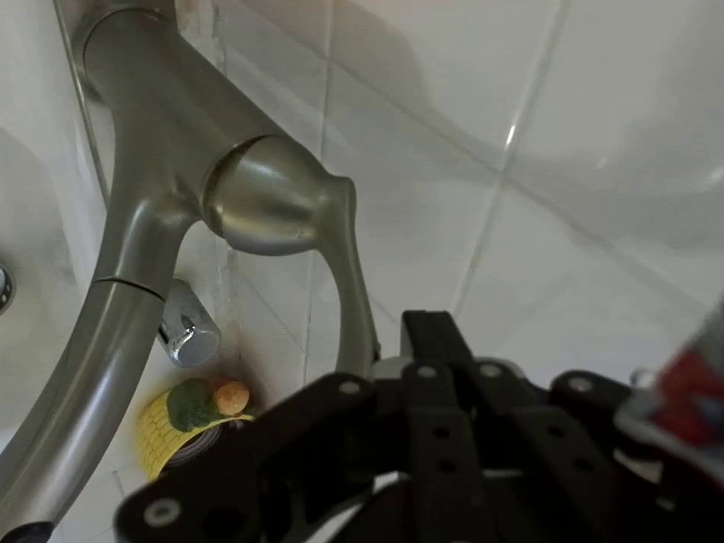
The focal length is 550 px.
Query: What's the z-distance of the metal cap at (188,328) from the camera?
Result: 41.1 centimeters
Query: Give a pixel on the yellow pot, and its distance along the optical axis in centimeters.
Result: (171,431), 48.7 centimeters
